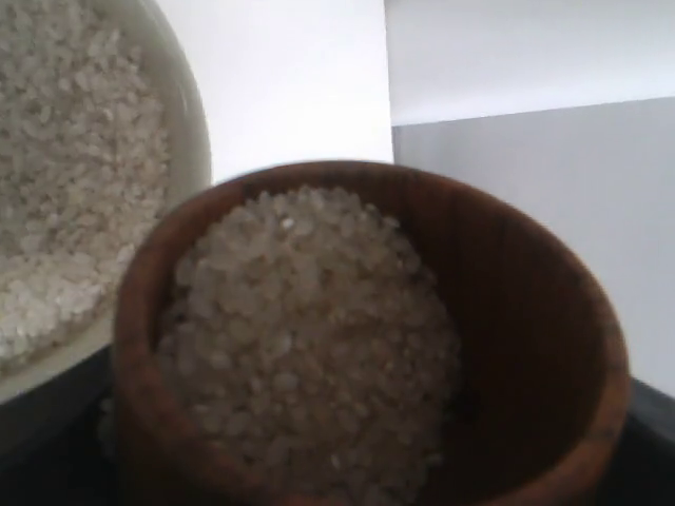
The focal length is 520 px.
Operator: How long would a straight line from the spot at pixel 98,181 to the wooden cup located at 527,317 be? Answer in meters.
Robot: 0.11 m.
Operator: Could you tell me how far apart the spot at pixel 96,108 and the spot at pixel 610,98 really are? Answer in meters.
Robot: 0.27 m.
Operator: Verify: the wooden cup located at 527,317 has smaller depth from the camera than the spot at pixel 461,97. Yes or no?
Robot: Yes.
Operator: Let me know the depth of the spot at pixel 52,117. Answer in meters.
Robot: 0.13 m.
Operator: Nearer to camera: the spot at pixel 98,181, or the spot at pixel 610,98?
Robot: The spot at pixel 98,181.
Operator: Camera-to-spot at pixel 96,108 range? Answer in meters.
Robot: 0.13 m.
